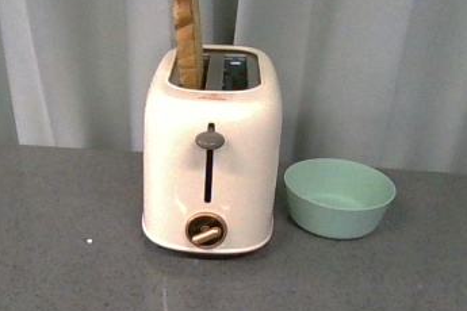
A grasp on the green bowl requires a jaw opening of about 109 mm.
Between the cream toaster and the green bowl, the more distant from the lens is the green bowl.
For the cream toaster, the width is 121 mm.
